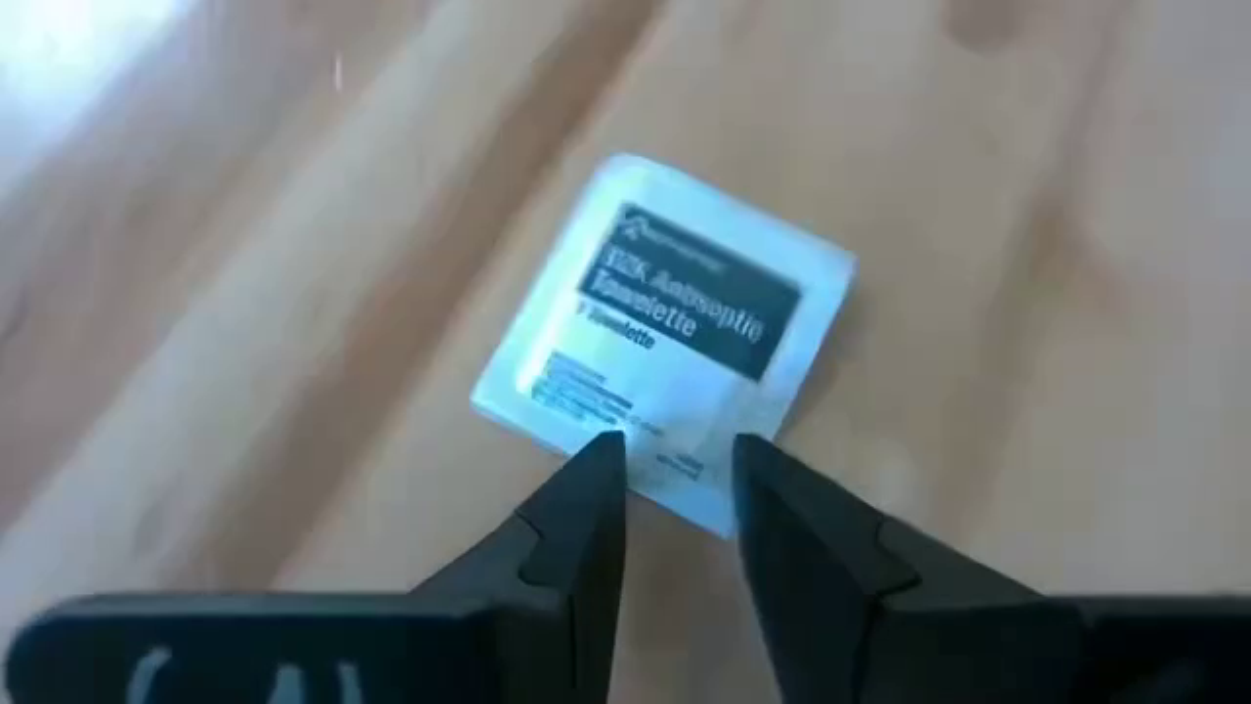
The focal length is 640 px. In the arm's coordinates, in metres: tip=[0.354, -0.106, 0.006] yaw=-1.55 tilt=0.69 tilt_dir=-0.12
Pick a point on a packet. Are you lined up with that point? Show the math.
Packet: at (665, 343)
Going straight down, the gripper lands at: (688, 468)
Gap right in the picture ≈ -0.005 m
Gap up in the picture ≈ 0.022 m
Picture right, in the arm's axes = (cos(yaw), sin(yaw)) = (cos(-1.55), sin(-1.55)) = (0.021, -1.000)
Picture up, in the arm's axes = (-sin(yaw), cos(yaw)) = (1.000, 0.021)
Move = gap right * picture right + gap up * picture up = -0.005 * (0.021, -1.000) + 0.022 * (1.000, 0.021) = (0.022, 0.005) m
Target = tip + move = (0.354, -0.106) + (0.022, 0.005) = (0.376, -0.101) m
Length of the move = sqrt(0.022^2 + 0.005^2) = 0.023 m
Lined up (within 0.02 m)? 0.023 >= 0.02, so no
